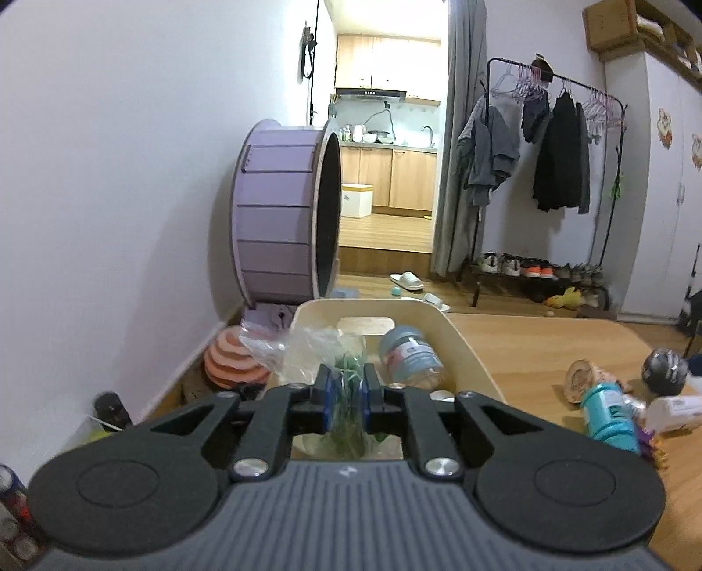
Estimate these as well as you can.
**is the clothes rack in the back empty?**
No, there are clothes and hangers on it.

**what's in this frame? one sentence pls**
A black gripper is in front of a cream bin holding a jar and some clear plastic, with a wooden surface of small items to the right and a clothes rack and kitchen in the background.

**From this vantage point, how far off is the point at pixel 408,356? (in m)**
0.28 m.

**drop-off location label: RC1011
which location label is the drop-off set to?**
The drop-off is set to RC1011.

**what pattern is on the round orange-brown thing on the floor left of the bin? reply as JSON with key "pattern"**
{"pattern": "striped"}

